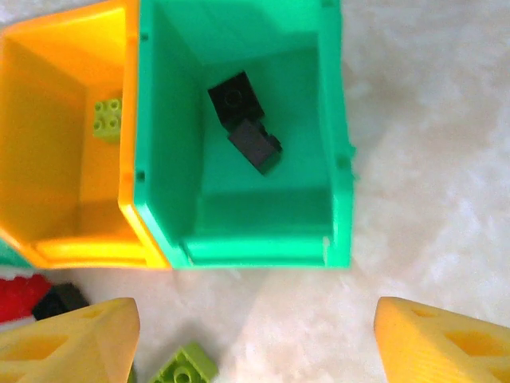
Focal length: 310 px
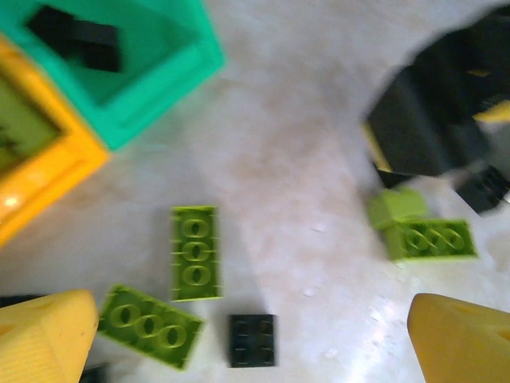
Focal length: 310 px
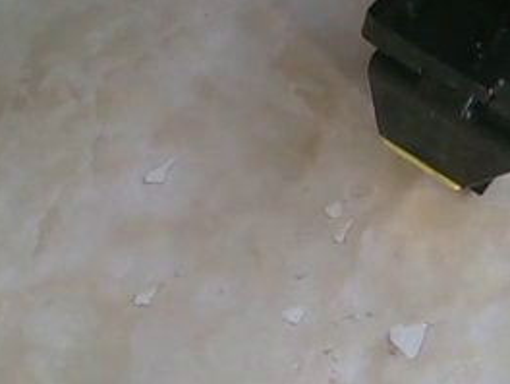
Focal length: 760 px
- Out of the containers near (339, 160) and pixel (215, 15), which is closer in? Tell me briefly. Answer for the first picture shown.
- The containers near (339, 160), by the look of it.
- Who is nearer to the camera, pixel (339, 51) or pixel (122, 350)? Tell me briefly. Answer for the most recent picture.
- pixel (122, 350)
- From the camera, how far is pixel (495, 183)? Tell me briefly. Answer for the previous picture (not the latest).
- Around 26.9 cm.
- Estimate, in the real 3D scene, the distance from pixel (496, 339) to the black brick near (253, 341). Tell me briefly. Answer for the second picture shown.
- Looks like 15.9 cm.
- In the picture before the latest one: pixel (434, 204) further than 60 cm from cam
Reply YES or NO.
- NO
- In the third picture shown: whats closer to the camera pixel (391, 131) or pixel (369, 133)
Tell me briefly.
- The closer one is pixel (391, 131).
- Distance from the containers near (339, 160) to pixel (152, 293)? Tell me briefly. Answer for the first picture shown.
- Straight line: 19.0 cm.
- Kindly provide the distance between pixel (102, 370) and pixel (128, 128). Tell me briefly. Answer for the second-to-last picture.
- That's roughly 15.5 cm.
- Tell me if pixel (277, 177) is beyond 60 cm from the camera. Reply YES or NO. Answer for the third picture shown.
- NO
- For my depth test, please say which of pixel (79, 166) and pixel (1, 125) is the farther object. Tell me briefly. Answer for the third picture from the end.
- My answer is pixel (79, 166).
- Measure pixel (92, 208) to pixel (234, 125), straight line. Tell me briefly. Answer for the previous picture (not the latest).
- 13.2 cm or so.
